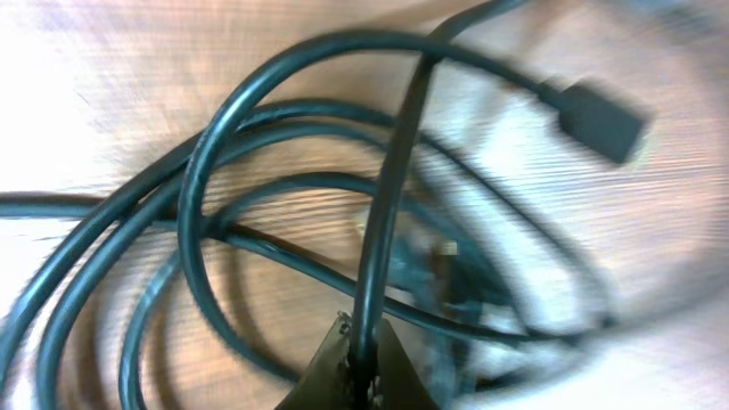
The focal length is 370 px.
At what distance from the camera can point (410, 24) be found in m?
0.13

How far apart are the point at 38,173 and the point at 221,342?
74 millimetres

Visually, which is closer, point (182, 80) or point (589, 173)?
point (182, 80)

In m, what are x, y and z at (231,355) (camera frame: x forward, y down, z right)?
(0.131, 0.053, -0.048)

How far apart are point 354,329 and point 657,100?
0.20 metres

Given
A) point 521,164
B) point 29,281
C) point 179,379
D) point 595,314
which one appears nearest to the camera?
point 29,281

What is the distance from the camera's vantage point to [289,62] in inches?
4.09

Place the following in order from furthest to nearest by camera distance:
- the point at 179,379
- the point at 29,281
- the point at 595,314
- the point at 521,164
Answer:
the point at 595,314 > the point at 521,164 > the point at 179,379 > the point at 29,281

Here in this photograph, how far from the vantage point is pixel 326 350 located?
2.89 inches

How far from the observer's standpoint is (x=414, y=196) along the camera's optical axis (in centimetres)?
14.0

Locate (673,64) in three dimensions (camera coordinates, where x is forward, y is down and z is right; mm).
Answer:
(179, -69, 151)

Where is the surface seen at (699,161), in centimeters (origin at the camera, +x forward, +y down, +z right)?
(20.4, -2.5, 18.7)

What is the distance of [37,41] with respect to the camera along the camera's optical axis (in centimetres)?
9.3

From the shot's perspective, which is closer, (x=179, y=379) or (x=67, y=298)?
(x=67, y=298)

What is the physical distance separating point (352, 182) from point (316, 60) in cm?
4.1

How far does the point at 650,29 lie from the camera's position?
0.551ft

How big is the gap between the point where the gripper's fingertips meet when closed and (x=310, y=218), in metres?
0.05

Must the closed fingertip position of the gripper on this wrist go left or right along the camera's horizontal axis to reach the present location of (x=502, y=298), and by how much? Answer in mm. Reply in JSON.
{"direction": "right", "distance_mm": 63}

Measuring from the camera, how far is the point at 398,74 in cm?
12.9

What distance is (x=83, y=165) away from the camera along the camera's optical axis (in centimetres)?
10.3

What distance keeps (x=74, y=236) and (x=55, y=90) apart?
1.53 inches

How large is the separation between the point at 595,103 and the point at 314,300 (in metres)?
0.12

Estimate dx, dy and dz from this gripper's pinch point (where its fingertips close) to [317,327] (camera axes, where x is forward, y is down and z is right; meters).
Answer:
(0.046, 0.013, -0.017)

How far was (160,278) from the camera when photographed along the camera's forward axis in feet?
0.38

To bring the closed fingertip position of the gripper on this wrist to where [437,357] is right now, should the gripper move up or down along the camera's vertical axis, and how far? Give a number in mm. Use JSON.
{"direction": "down", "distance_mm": 32}

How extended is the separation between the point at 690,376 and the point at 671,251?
0.11 metres
